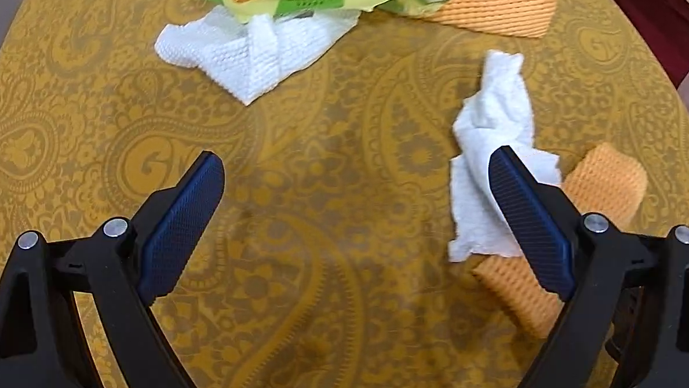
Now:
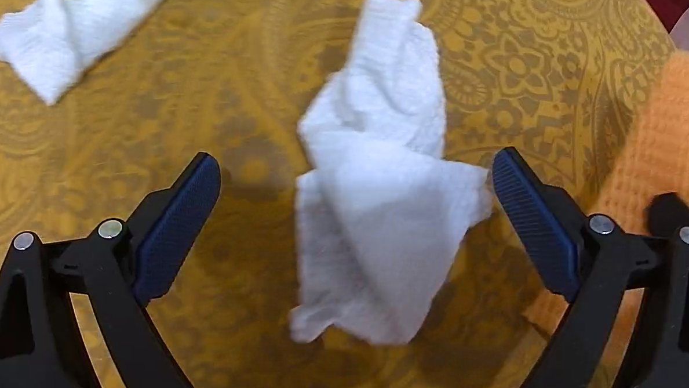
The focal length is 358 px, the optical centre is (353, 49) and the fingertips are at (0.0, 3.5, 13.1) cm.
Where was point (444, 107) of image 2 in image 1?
[533, 120]
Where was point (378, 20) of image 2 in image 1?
[498, 66]
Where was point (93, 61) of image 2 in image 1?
[286, 76]
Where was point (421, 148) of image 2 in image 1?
[523, 142]
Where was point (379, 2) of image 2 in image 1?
[497, 55]
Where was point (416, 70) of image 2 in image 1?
[518, 97]
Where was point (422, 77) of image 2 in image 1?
[521, 101]
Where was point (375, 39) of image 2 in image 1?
[499, 76]
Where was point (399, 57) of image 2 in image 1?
[513, 87]
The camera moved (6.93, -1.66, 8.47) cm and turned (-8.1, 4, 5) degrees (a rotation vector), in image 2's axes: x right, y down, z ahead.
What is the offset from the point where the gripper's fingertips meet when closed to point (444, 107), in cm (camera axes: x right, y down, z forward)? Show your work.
Same point in image 1: (533, 120)
Lens distortion: too large to triangulate
Depth by eye ≈ 14.0 cm
Right of the camera = (x − centre x) × depth / focal length = (444 − 353) × 14.0 / 358 = 3.6 cm
Down from the camera = (y − centre y) × depth / focal length = (107 − 49) × 14.0 / 358 = 2.3 cm
From the fingertips = (right, down, depth) − fingertips = (3.6, 2.3, 14.0) − (0.0, 3.5, 13.1) = (3.6, -1.2, 0.9) cm
If I closed now, would that point be between the fingertips? maybe
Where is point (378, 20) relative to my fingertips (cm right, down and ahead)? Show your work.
Same point in image 1: (498, 66)
Lens distortion: too large to triangulate
Depth by eye ≈ 13.9 cm
Right of the camera = (x − centre x) × depth / focal length = (378 − 353) × 13.9 / 358 = 1.0 cm
Down from the camera = (y − centre y) × depth / focal length = (20 − 49) × 13.9 / 358 = -1.1 cm
From the fingertips = (right, down, depth) − fingertips = (1.0, -1.1, 13.9) − (0.0, 3.5, 13.1) = (1.0, -4.6, 0.8) cm
If I closed now, would that point be between the fingertips? no
